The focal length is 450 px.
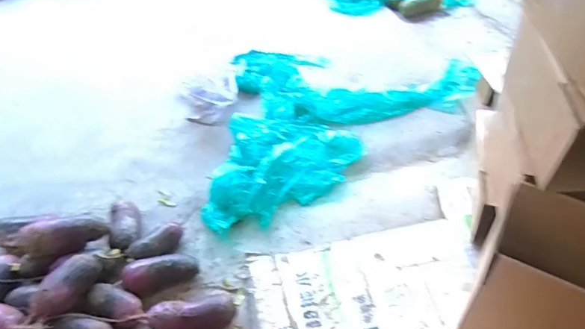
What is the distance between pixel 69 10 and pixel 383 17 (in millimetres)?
1243

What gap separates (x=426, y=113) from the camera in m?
1.185

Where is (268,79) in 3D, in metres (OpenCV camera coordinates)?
(-0.066, -0.237, 1.264)

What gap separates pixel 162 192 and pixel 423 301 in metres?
0.609

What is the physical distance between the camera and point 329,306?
0.806 metres

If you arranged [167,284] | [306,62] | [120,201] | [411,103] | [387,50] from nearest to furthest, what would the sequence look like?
1. [167,284]
2. [120,201]
3. [411,103]
4. [306,62]
5. [387,50]

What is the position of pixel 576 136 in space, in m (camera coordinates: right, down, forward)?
(0.352, -0.035, 0.544)

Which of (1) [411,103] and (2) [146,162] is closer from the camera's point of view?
(2) [146,162]

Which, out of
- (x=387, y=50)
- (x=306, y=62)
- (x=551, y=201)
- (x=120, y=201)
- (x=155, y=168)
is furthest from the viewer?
(x=387, y=50)

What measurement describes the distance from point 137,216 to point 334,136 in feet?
1.575

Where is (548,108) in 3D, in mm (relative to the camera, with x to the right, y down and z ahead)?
(354, -78, 608)

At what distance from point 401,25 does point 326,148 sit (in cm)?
73.4

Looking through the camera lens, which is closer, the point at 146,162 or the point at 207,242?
the point at 207,242

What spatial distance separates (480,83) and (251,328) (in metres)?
0.930

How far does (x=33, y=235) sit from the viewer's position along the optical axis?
0.818 meters

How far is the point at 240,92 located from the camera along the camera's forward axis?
48.59 inches

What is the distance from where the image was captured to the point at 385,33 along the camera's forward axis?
156.8 centimetres

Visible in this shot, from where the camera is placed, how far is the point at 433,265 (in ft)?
2.790

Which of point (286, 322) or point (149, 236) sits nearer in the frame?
point (286, 322)

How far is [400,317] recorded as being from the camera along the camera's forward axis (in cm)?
78.7

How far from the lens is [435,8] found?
65.99 inches

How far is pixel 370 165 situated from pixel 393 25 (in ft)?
2.365

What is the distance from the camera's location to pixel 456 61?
4.426 ft
